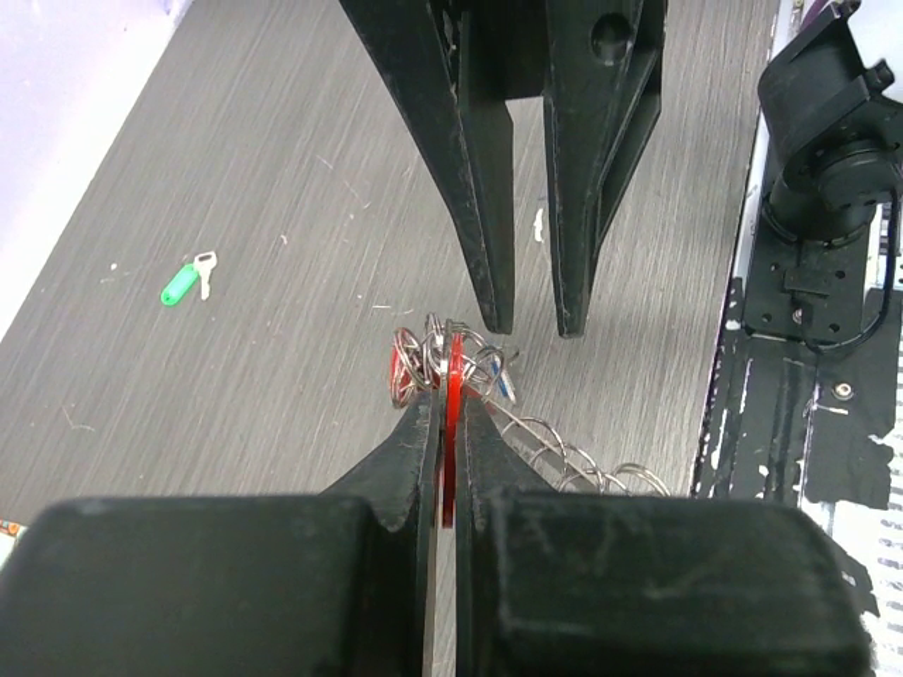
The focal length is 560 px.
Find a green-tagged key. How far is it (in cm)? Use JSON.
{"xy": [184, 281], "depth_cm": 55.3}
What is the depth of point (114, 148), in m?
0.67
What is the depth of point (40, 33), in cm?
61.0
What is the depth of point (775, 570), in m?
0.03
